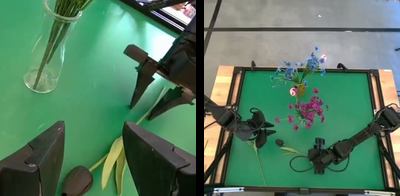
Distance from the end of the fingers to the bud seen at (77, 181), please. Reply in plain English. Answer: Something like 154 mm.
